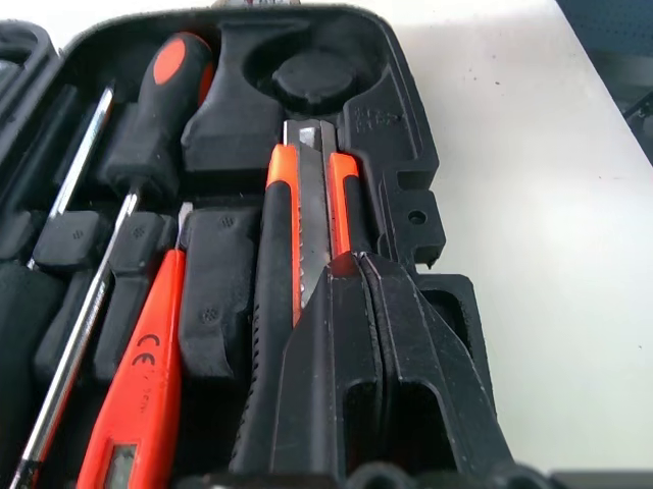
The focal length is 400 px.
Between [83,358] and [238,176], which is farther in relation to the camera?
[238,176]

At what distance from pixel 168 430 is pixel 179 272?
41 mm

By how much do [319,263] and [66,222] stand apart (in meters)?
0.08

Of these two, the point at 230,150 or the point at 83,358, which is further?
the point at 230,150

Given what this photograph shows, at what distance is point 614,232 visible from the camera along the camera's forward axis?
0.451 feet

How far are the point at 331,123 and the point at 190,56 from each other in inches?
2.72

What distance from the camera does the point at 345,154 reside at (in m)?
0.13

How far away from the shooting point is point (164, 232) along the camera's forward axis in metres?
0.12

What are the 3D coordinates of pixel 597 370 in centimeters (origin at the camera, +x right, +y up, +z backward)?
(7.7, -3.5, -11.2)

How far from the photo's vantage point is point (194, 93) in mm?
154

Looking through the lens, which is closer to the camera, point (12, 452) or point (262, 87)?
point (12, 452)

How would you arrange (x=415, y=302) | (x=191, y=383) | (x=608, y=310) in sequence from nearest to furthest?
(x=415, y=302), (x=191, y=383), (x=608, y=310)

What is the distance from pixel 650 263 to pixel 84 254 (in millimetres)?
176

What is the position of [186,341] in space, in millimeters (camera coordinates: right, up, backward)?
(-34, -23, -98)

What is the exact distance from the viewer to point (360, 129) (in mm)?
136

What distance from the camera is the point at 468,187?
0.495ft

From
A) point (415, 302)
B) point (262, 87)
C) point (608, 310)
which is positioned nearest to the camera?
point (415, 302)

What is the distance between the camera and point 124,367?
3.76 inches

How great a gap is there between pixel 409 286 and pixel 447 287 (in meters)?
0.02

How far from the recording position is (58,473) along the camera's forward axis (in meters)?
0.09

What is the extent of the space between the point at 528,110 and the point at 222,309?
0.513ft

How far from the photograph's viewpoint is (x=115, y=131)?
15.2 cm

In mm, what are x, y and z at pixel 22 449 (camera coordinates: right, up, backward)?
(-72, -48, -94)
